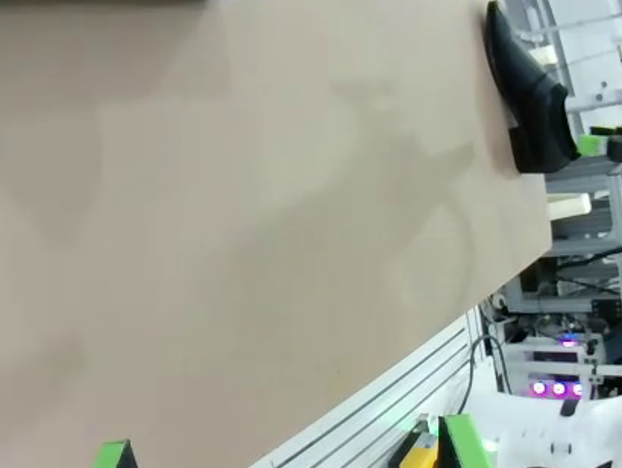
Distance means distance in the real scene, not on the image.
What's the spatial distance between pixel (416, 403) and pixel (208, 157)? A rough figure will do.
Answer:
Around 56 centimetres
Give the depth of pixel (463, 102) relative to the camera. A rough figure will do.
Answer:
Around 70 centimetres
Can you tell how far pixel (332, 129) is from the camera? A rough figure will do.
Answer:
Around 50 centimetres
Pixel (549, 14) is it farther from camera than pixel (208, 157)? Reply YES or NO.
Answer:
YES
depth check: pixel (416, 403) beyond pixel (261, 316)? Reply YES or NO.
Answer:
YES
